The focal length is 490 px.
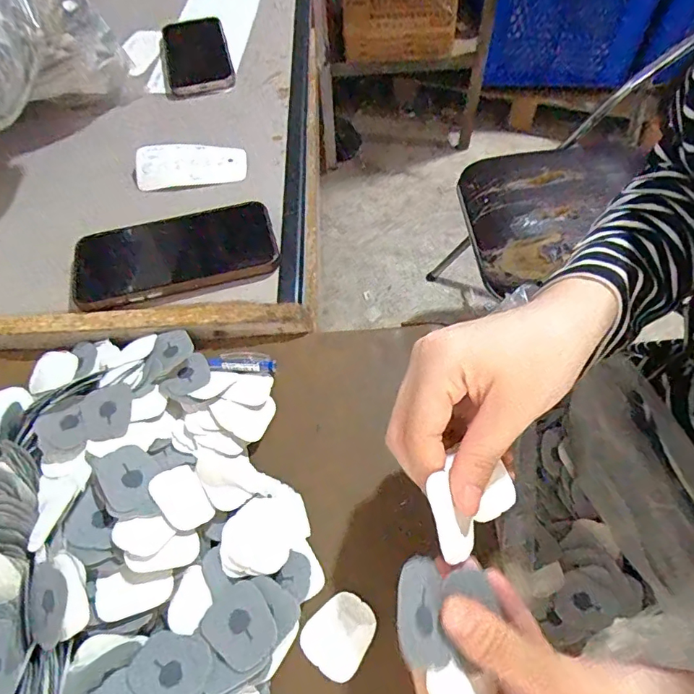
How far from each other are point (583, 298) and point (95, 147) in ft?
1.619

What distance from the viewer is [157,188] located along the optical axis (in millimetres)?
458

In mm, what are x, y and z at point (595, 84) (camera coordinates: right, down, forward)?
(774, -816, 1529)

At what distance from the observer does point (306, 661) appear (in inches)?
10.12

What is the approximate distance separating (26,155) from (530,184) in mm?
821

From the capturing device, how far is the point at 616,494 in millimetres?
351

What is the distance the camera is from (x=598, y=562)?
1.164 feet

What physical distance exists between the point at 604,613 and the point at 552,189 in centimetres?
78.7

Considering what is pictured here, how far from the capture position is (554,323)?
25.1cm

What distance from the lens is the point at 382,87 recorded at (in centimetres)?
162.2

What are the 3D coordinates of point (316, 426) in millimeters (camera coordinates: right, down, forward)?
(-21, 55, 332)

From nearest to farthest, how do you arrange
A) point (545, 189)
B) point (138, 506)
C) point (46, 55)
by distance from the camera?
point (138, 506)
point (46, 55)
point (545, 189)

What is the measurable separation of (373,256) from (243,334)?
1.097m

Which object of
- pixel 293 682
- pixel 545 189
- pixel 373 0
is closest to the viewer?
pixel 293 682

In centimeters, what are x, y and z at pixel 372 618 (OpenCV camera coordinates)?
(1.4, 14.9, 26.6)

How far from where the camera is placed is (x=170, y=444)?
0.316 m

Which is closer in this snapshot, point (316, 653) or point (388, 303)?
point (316, 653)

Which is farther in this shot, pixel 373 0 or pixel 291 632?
pixel 373 0

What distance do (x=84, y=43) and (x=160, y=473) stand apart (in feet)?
1.543

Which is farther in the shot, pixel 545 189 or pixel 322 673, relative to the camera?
pixel 545 189

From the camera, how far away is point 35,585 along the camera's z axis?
0.249m

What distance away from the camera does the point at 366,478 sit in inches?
12.23

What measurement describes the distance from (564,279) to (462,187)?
2.638ft
